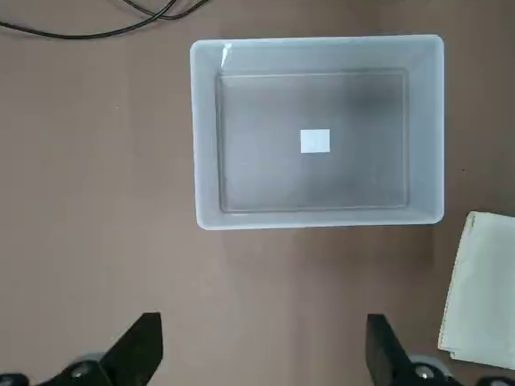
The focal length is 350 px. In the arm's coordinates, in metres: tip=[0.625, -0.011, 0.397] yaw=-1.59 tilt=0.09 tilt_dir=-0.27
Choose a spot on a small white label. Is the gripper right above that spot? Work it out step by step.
Small white label: at (315, 141)
Spot straight below the gripper: (278, 227)
Gap right in the image: about 0.059 m
Gap up in the image: about 0.136 m
Image right, in the arm's axes = (cos(yaw), sin(yaw)) = (cos(-1.59), sin(-1.59)) = (-0.019, -1.000)
Image up, in the arm's axes = (-sin(yaw), cos(yaw)) = (1.000, -0.019)
Move = gap right * image right + gap up * image up = 0.059 * (-0.019, -1.000) + 0.136 * (1.000, -0.019) = (0.135, -0.062) m
New position = tip + move = (0.625, -0.011) + (0.135, -0.062) = (0.760, -0.073) m
Length of the move = sqrt(0.135^2 + (-0.062)^2) = 0.149 m
Lined up (within 0.02 m)? 0.149 >= 0.02, so no
